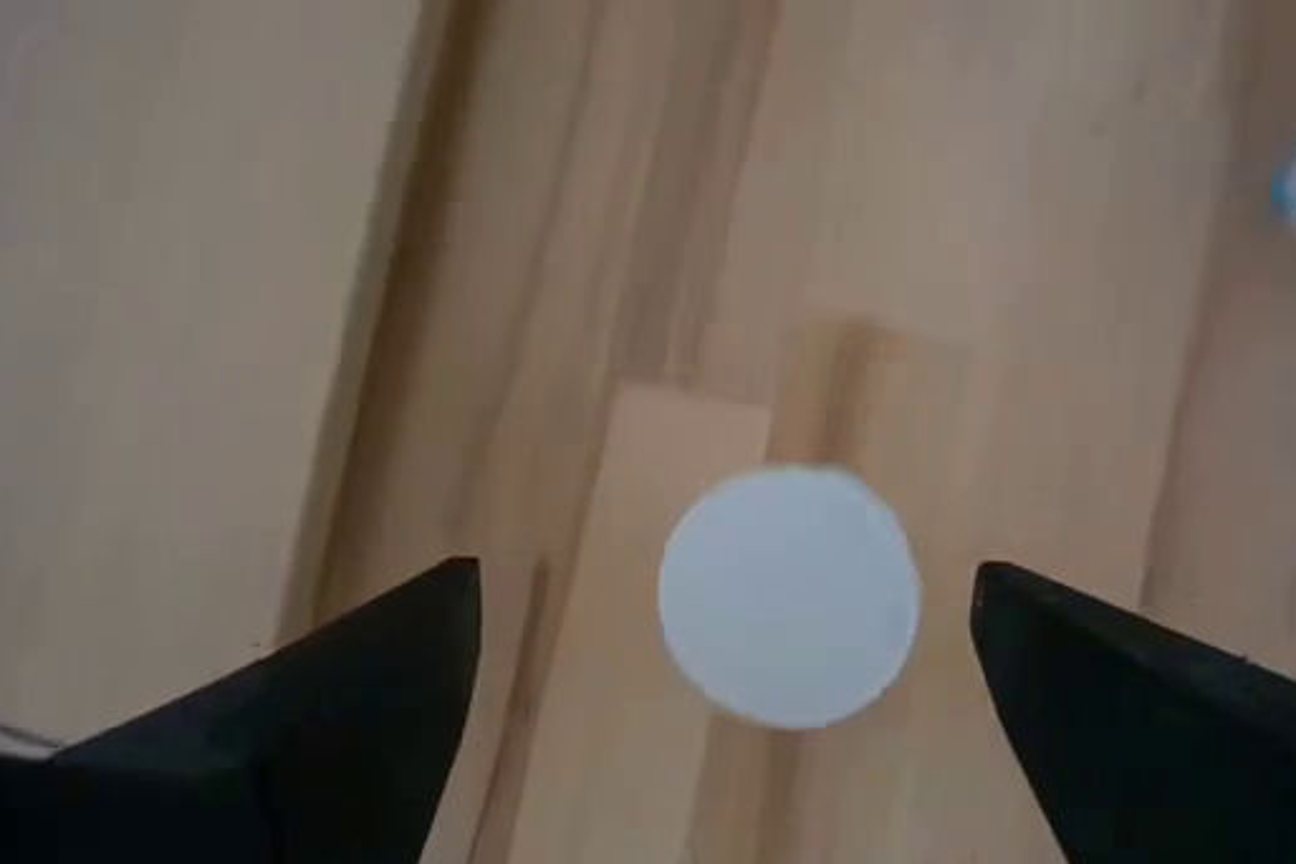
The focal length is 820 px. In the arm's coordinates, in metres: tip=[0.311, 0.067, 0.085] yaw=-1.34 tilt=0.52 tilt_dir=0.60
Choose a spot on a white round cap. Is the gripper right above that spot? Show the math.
White round cap: pixel (792, 589)
Going straight down, the gripper lands at: (768, 597)
Gap right in the picture ≈ 0.004 m
Gap up in the picture ≈ 0.001 m
Picture right, in the arm's axes = (cos(yaw), sin(yaw)) = (cos(-1.34), sin(-1.34)) = (0.229, -0.973)
Picture up, in the arm's axes = (-sin(yaw), cos(yaw)) = (0.973, 0.229)
Move = gap right * picture right + gap up * picture up = 0.004 * (0.229, -0.973) + 0.001 * (0.973, 0.229) = (0.002, -0.004) m
New position = tip + move = (0.311, 0.067) + (0.002, -0.004) = (0.313, 0.063) m
Length of the move = sqrt(0.002^2 + (-0.004)^2) = 0.004 m
Lined up (within 0.02 m)? 0.004 < 0.02, so yes
